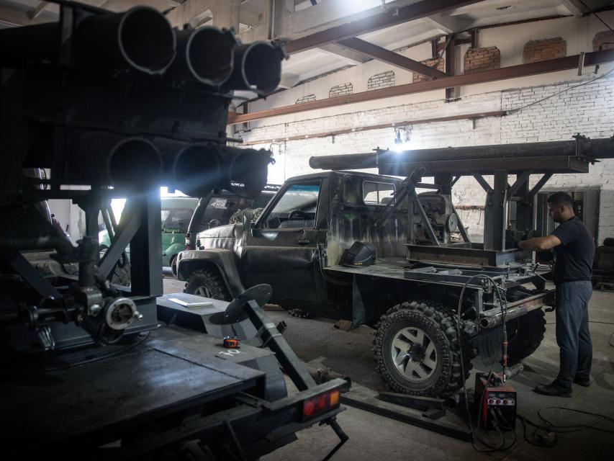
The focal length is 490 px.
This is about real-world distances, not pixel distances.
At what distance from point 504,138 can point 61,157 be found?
12026mm

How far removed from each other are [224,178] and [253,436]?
1.18 metres

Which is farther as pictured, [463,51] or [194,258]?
[463,51]

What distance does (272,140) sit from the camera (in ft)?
58.2

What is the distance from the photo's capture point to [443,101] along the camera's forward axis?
13214mm

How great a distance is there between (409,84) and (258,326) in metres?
10.4

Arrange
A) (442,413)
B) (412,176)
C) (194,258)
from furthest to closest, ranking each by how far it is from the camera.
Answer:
1. (194,258)
2. (412,176)
3. (442,413)

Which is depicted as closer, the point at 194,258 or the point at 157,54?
the point at 157,54

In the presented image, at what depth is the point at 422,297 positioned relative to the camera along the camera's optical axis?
4.76m

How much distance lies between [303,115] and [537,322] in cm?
1259

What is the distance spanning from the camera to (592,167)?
11.2 metres

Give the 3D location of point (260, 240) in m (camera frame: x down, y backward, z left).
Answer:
(0.12, -6.09, 0.58)

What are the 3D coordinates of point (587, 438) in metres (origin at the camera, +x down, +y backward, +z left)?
(1.63, -3.87, -2.20)

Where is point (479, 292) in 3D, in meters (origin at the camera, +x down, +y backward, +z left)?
(0.52, -4.18, -1.46)

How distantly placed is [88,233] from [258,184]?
0.81 meters

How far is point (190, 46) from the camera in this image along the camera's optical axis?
6.06 feet

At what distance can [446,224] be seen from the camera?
6.07 metres

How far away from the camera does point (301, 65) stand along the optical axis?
50.1ft

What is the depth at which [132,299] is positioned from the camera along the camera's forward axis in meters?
2.59

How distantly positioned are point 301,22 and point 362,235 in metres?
4.52

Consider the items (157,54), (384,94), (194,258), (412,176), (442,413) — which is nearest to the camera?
(157,54)

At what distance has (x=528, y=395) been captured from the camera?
4.79 meters

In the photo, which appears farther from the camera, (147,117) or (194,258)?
(194,258)
